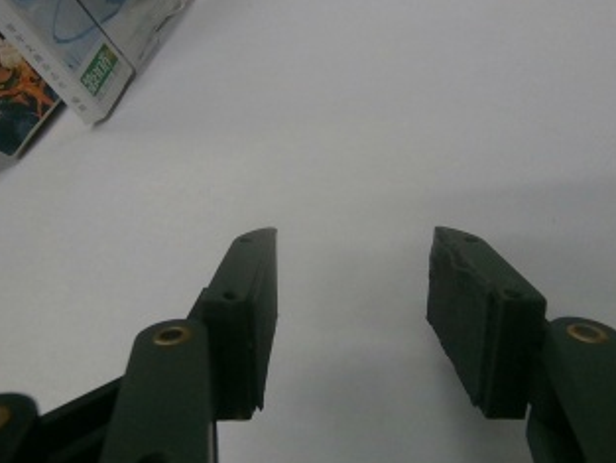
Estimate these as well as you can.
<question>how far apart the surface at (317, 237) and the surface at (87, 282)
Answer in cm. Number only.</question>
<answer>11.7</answer>
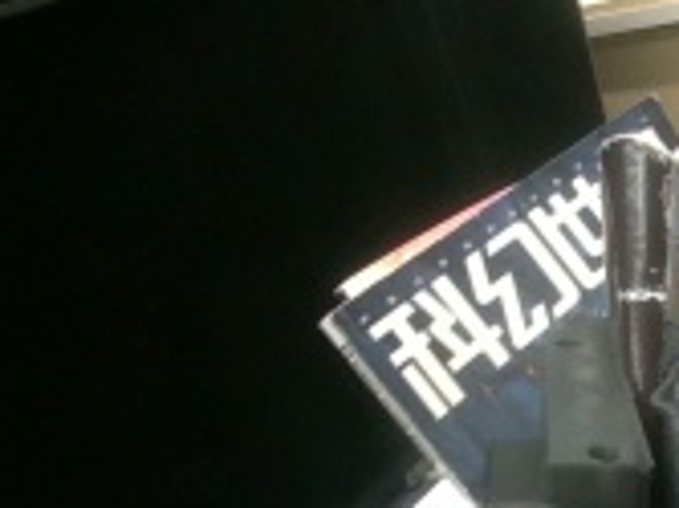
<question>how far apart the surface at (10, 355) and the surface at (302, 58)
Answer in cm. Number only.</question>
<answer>57.5</answer>
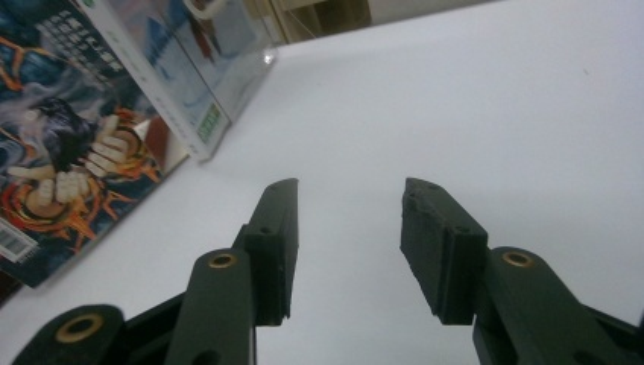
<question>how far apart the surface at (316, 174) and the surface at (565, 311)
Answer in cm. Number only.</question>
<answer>20.3</answer>
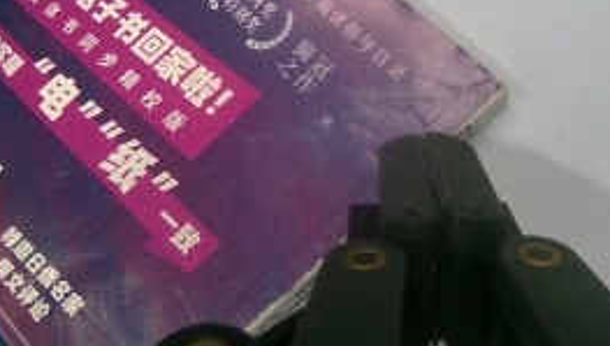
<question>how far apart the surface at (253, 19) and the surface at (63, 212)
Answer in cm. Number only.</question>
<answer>6.0</answer>
